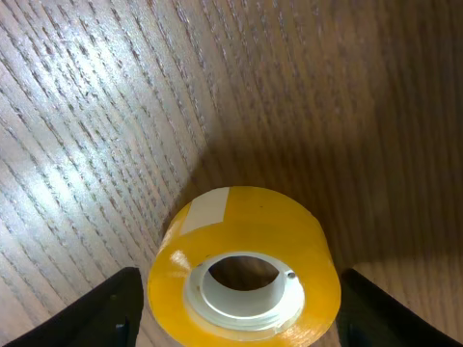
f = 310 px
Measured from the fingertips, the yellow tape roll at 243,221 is 28 millimetres away.
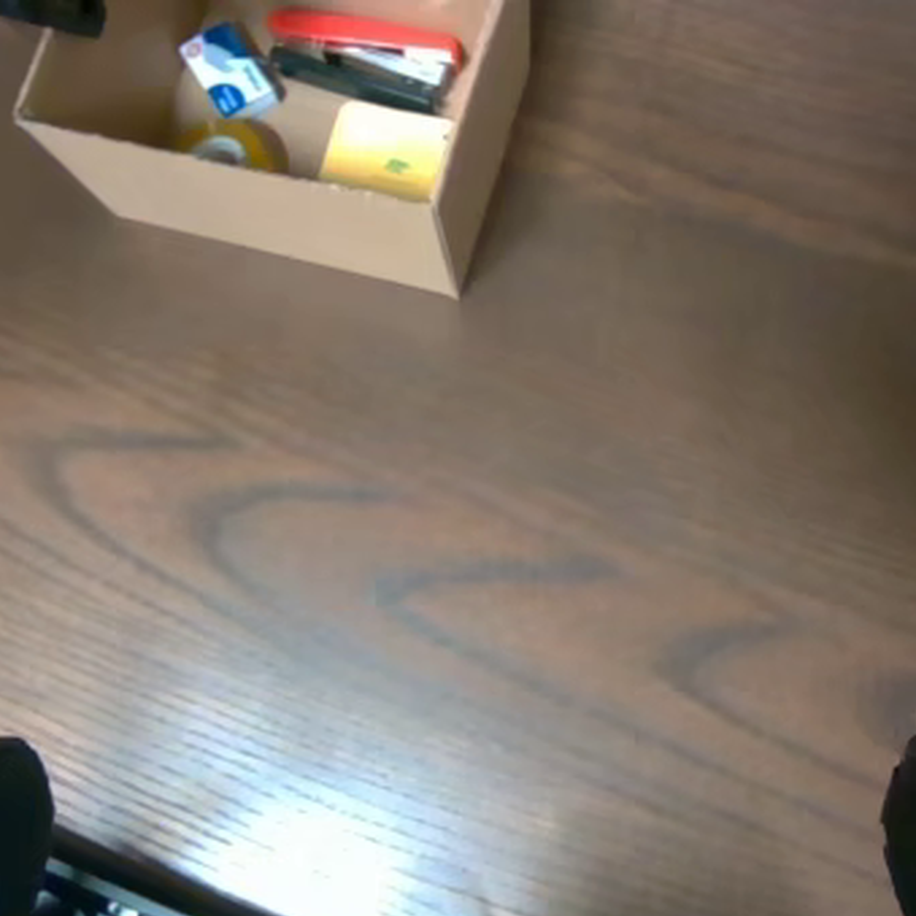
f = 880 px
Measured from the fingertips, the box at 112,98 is 439 millimetres away.
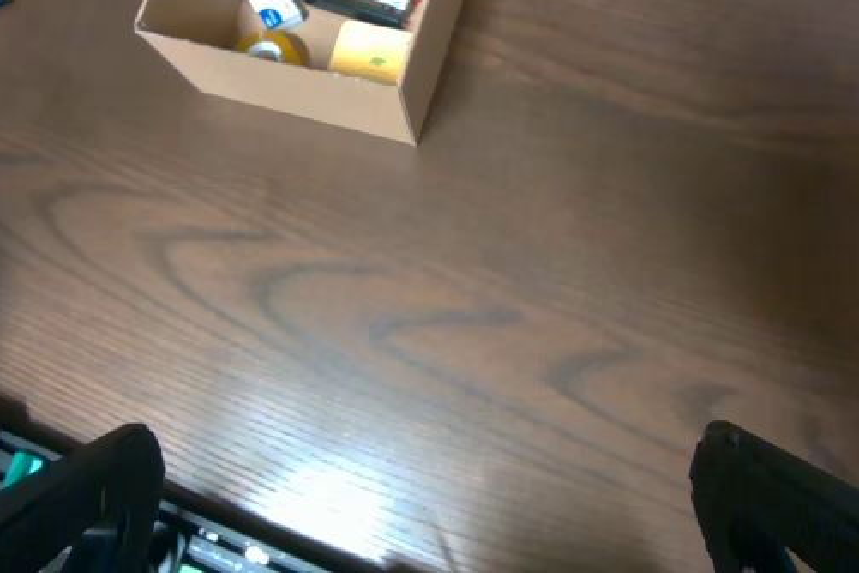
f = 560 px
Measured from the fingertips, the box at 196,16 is 433 millimetres away.
